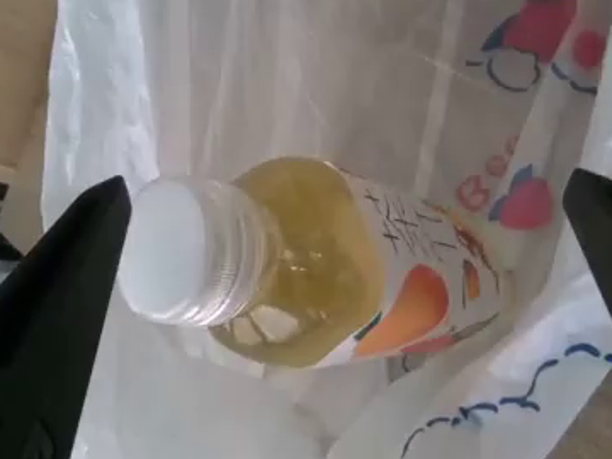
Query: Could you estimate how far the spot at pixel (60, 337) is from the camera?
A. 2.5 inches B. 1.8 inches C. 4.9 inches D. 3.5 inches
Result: D
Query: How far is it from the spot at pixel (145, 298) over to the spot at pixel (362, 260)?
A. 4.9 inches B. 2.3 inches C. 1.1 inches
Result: B
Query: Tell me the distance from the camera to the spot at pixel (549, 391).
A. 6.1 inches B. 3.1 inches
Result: A
